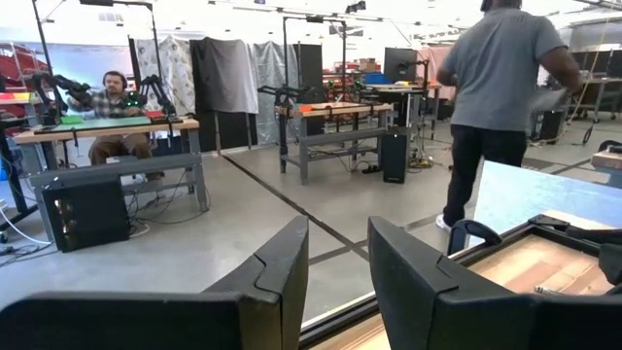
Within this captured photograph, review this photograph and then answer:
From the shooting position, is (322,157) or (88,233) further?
(322,157)

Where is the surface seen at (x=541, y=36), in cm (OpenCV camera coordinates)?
(116.9, -72.1, 159.0)

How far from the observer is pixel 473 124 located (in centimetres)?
187.7

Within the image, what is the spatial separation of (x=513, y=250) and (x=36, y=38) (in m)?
4.394

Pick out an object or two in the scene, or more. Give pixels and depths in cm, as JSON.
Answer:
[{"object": "person", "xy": [501, 107], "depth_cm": 175.2}]

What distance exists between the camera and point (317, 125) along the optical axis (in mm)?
3777

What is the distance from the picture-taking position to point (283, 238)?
86 mm

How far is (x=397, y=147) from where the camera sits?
3.717m

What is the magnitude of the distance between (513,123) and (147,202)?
332.3 cm

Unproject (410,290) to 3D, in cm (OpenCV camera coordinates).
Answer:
(2.2, 2.5, 7.1)

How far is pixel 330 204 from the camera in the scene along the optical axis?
3.194m

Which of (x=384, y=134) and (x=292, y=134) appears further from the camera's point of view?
(x=292, y=134)

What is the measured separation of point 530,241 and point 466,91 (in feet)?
4.804

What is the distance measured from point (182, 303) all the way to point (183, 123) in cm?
269.8

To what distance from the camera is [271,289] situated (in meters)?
0.059

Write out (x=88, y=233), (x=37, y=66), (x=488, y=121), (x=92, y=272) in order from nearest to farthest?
(x=488, y=121) → (x=92, y=272) → (x=88, y=233) → (x=37, y=66)

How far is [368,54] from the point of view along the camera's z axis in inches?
201.15

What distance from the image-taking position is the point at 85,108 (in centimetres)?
267.1
